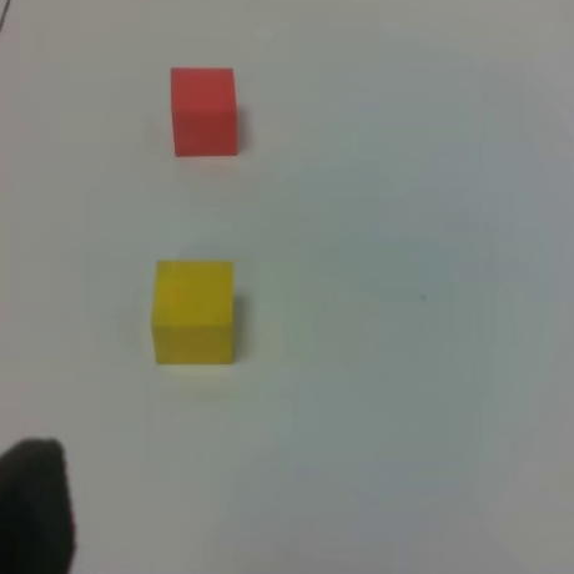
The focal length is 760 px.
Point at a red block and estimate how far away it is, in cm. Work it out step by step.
Position in the image: (205, 109)
Opposite edges: (205, 68), (205, 156)
Apparent size = 156 - 68 = 88 px
Physical size ≈ 5.6 cm
Distance = focal length × physical size / apparent size = 760 × 5.6 / 88 = 48.4 cm
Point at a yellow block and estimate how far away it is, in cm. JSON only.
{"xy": [195, 311], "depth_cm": 38.3}
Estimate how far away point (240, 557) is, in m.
0.346
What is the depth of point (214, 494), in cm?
36.4
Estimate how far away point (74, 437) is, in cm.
37.6
